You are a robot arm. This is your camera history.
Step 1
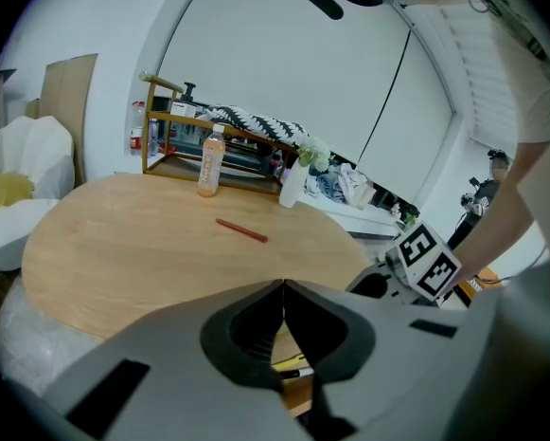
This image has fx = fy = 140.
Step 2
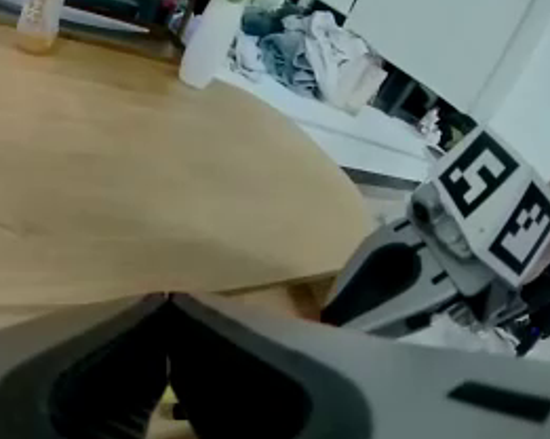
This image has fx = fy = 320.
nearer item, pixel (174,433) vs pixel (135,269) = Pixel (135,269)
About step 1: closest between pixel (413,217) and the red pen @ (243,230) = The red pen @ (243,230)
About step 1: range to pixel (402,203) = 184 centimetres
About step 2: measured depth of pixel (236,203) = 37 centimetres
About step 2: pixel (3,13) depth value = 40 centimetres
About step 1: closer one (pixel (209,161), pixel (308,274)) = Pixel (308,274)
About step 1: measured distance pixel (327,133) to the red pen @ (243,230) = 109 centimetres
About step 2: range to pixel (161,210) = 29 centimetres
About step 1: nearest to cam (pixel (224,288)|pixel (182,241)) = Pixel (224,288)
